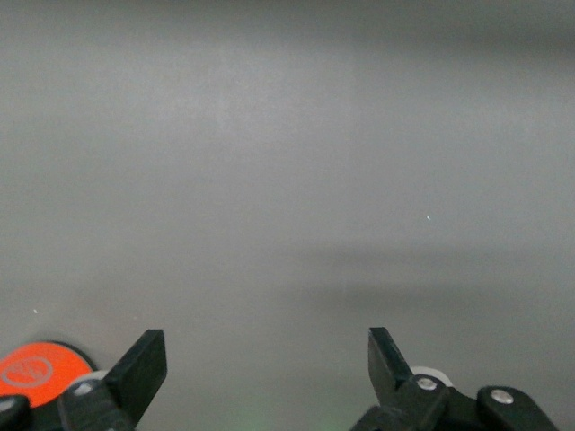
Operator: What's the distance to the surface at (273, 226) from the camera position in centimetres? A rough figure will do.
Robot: about 60 centimetres
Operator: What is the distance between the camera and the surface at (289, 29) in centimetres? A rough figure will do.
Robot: about 54 centimetres
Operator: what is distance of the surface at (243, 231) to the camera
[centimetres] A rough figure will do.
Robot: about 60 centimetres
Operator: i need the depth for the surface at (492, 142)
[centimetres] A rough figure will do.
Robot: about 57 centimetres
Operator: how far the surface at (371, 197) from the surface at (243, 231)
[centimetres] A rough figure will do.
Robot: about 22 centimetres
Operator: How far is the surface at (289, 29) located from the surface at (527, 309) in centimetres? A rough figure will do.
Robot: about 63 centimetres
